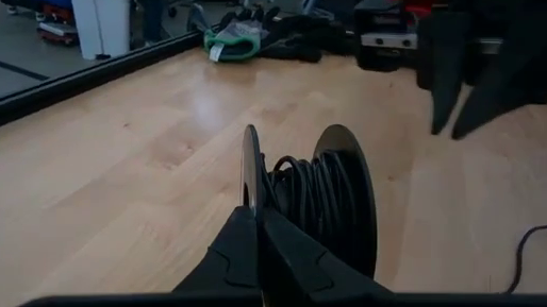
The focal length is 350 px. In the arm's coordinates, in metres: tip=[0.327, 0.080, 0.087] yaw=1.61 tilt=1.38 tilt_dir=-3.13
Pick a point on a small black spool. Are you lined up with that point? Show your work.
Small black spool: at (317, 197)
Going straight down, the gripper lands at: (260, 223)
Offset right in the image ≈ 0.023 m
Offset up in the image ≈ 0.017 m
Image right, in the arm's axes = (cos(yaw), sin(yaw)) = (cos(1.61), sin(1.61)) = (-0.039, 0.999)
Image up, in the arm's axes = (-sin(yaw), cos(yaw)) = (-0.999, -0.039)
Move = offset right × image right + offset up × image up = 0.023 × (-0.039, 0.999) + 0.017 × (-0.999, -0.039) = (-0.018, 0.022) m
Target = tip + move = (0.327, 0.080) + (-0.018, 0.022) = (0.309, 0.102) m
Distance to move = √((-0.018)² + 0.022²) = 0.028 m
Lined up (within 0.02 m)? 0.028 ≥ 0.02, so no
